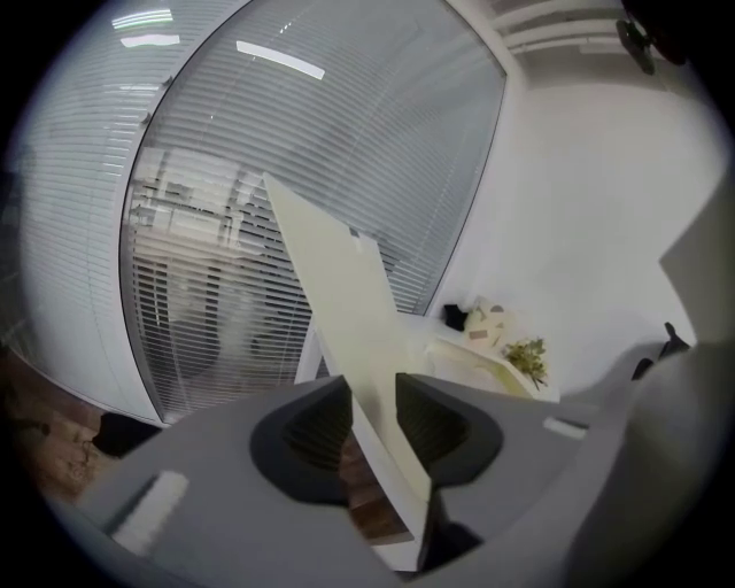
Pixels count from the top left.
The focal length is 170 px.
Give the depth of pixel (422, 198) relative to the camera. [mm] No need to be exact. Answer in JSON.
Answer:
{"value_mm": 558}
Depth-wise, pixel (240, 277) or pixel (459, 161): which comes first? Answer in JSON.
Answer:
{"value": "pixel (240, 277)"}
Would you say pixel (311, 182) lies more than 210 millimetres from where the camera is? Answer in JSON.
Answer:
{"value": true}
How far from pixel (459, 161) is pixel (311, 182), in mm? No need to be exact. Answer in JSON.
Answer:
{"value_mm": 600}
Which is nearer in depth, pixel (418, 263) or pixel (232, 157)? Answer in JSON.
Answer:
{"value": "pixel (232, 157)"}
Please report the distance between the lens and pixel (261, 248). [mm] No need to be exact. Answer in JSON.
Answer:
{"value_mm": 404}
